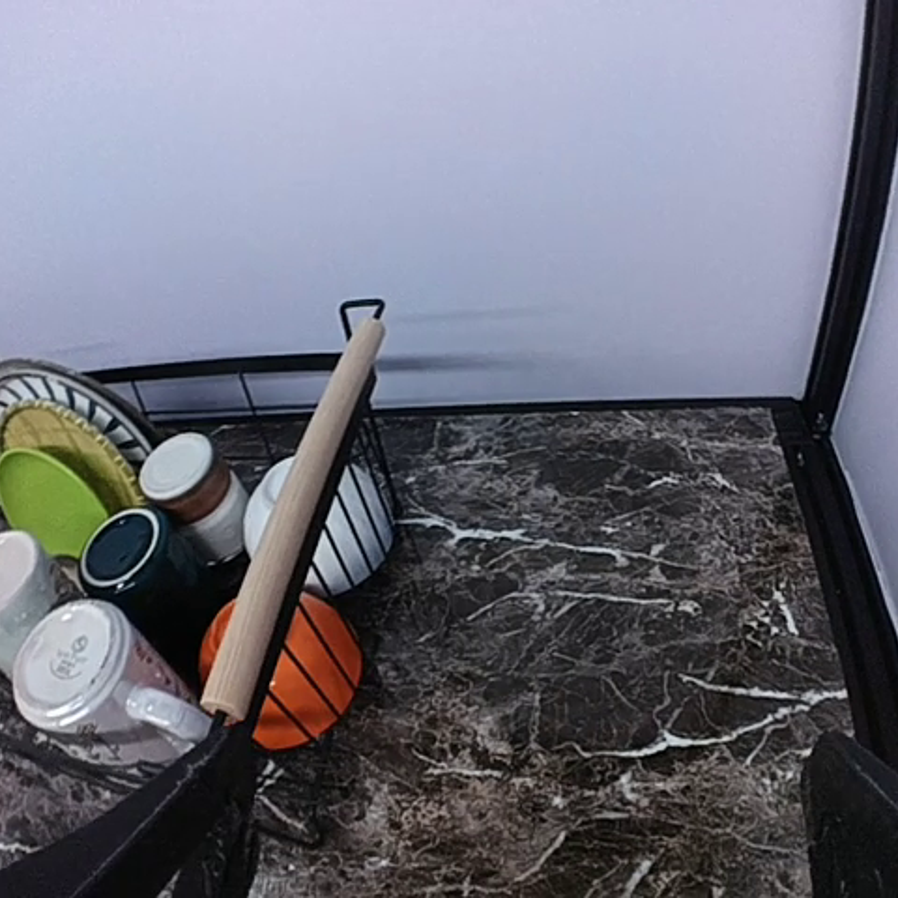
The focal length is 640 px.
1. What lateral correction lines the TCP up with the wooden rod handle near (260, 597)? [cm] Answer in JSON. Count left as positive.
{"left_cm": 10.9}
2. Approach-axis distance from fingertips to the wooden rod handle near (260, 597), please. [cm] Answer in JSON.
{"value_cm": 12.8}
3. For alignment with the orange bowl near (307, 702), is a left correction of the hand required? Answer in JSON.
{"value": true}
4. Tell me the sideways offset of the mug near (94, 687) relative to the end effector. [cm] Answer in JSON. Use signs: + is left.
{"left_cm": 22.5}
